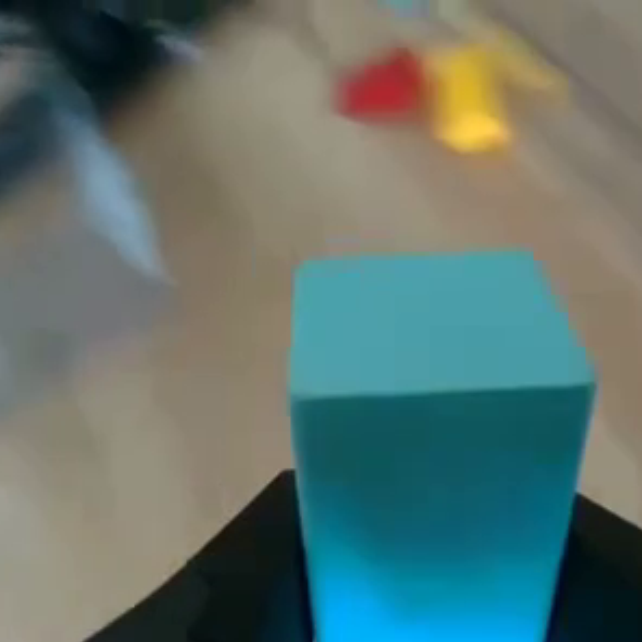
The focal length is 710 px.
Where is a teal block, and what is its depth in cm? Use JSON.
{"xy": [439, 367], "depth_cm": 7.1}
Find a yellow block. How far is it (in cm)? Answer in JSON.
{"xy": [469, 107], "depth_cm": 38.8}
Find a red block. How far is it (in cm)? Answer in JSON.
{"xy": [382, 90], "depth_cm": 42.6}
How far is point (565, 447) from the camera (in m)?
0.073
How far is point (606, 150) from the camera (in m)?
0.359
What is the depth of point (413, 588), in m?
0.084
